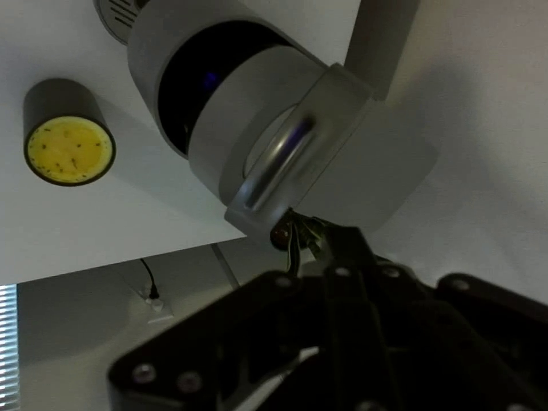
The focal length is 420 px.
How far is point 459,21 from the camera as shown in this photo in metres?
0.72

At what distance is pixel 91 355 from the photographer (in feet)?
3.45

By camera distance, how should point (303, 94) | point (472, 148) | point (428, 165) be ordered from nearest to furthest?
point (303, 94) < point (428, 165) < point (472, 148)

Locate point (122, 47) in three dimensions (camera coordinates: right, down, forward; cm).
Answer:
(-18.6, -19.4, 51.3)

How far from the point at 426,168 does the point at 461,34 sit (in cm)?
43.8

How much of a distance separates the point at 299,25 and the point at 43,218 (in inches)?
18.24

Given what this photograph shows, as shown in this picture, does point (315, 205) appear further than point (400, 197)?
No

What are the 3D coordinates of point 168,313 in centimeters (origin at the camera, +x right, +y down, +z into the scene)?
(-29.6, 30.4, 117.3)

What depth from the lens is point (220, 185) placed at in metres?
0.24

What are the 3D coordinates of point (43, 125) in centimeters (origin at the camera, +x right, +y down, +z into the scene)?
(-23.6, -8.2, 42.7)

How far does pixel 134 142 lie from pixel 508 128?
57.4 cm

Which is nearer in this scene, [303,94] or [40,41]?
[303,94]

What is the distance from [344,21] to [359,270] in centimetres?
58.8

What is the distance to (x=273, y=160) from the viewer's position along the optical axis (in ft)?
0.73

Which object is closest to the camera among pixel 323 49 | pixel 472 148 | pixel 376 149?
pixel 376 149

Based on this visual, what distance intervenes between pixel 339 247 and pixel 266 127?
0.336ft

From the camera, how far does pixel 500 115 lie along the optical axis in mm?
675

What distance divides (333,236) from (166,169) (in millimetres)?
528

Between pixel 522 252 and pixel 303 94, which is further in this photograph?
pixel 522 252

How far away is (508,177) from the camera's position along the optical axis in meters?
0.67

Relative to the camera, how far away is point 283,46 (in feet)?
0.89

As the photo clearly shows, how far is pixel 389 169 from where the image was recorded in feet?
1.28

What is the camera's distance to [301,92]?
0.23 m
